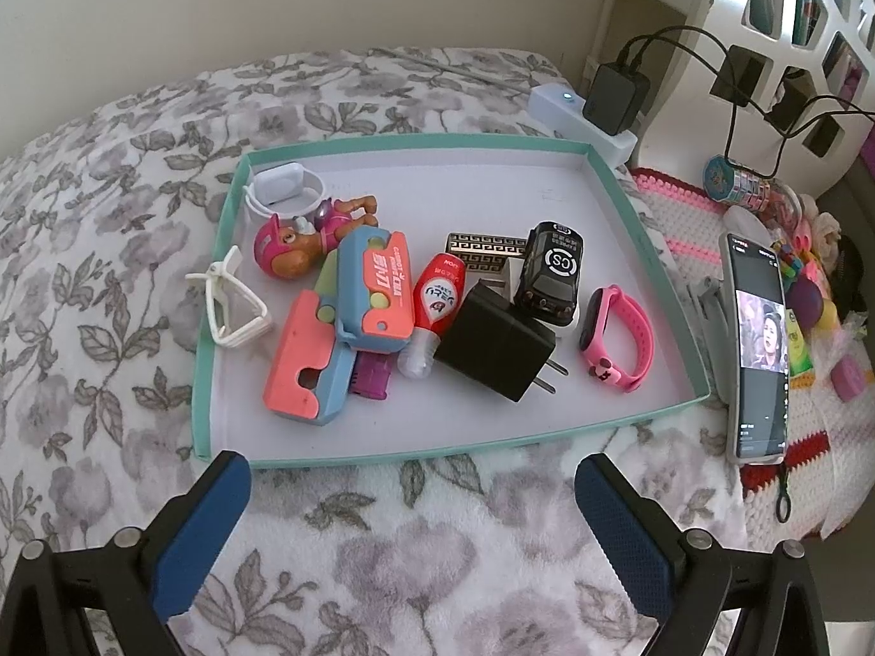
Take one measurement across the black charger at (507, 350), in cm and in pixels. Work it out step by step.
True size ≈ 4.1 cm
Opposite edges: (488, 386), (528, 315)
Size in pixels = sqrt((528 - 488)^2 + (386 - 315)^2) = 81 px
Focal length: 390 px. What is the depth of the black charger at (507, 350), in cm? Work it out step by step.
Depth = focal length * true size / size in pixels = 390 * 4.1 / 81 = 19.7 cm
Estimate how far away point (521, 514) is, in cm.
18.4
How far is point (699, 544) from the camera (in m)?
0.058
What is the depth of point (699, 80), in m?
0.225
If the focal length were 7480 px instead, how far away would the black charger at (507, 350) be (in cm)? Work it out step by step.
Depth = focal length * true size / size in pixels = 7480 * 4.1 / 81 = 378.6 cm
